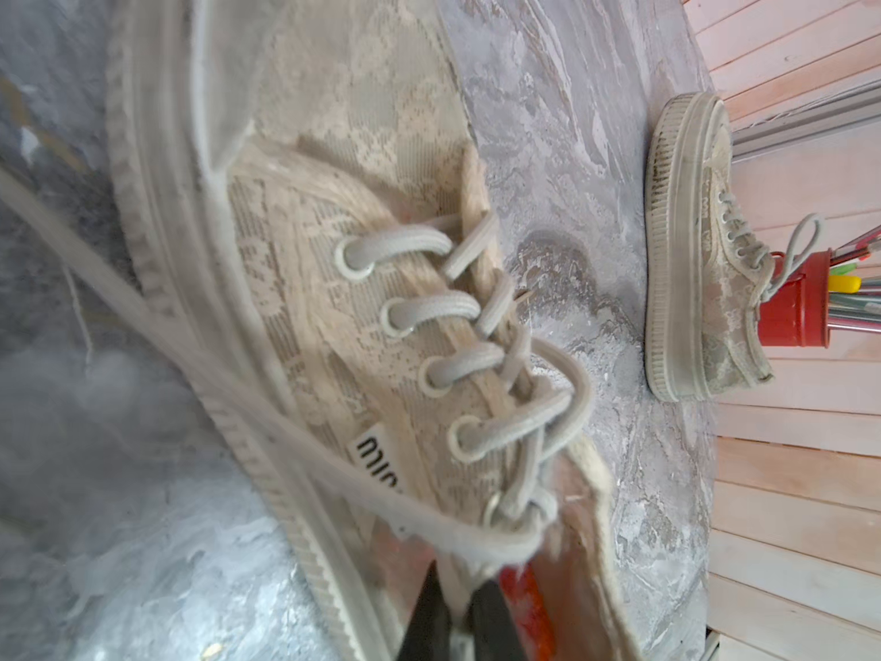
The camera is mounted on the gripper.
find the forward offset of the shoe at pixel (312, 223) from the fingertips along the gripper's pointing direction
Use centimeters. 3.6 cm
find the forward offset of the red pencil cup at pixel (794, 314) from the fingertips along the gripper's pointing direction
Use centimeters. 29.0 cm
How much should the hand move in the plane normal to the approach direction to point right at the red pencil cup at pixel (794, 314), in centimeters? Right 32.7 cm; down 5.1 cm
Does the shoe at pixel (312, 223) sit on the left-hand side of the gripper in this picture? Yes
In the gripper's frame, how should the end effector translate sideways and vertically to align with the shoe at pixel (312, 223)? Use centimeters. Left 3.6 cm; up 7.2 cm
